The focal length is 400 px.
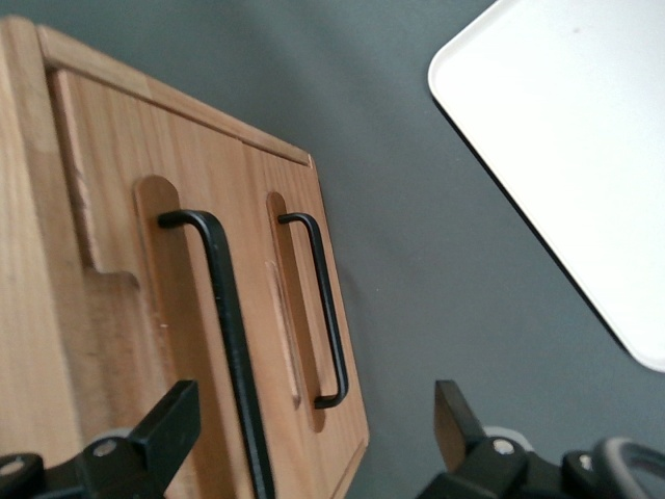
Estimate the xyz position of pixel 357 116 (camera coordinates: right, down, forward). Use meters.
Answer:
(0.023, -0.148, 0.445)

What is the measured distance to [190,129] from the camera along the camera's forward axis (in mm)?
244

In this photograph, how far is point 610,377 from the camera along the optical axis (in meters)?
0.39

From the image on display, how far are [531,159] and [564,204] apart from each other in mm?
54

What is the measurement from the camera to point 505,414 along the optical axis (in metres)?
0.42

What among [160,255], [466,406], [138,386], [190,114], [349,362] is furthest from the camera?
[349,362]

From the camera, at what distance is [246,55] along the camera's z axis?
47.9 cm

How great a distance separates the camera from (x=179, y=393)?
12.9cm

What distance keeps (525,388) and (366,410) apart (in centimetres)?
17.9

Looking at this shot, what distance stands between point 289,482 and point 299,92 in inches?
15.48

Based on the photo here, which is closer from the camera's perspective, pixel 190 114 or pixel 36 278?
pixel 36 278

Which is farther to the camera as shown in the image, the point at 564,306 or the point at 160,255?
the point at 564,306

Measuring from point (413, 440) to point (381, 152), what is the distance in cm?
33.0

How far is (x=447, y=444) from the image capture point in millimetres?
118

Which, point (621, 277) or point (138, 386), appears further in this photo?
point (621, 277)

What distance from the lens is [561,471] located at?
93 mm

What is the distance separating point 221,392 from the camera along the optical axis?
20.9 cm

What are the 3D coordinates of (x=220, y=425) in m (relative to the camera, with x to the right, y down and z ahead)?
(-0.059, 0.090, 0.203)

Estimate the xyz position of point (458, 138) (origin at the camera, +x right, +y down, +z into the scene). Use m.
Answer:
(0.126, -0.115, 0.413)

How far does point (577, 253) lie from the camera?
0.39m

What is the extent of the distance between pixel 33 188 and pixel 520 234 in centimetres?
39.3

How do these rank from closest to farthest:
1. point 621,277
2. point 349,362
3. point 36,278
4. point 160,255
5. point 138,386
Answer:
point 36,278
point 138,386
point 160,255
point 621,277
point 349,362

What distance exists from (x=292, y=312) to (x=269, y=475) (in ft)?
0.49
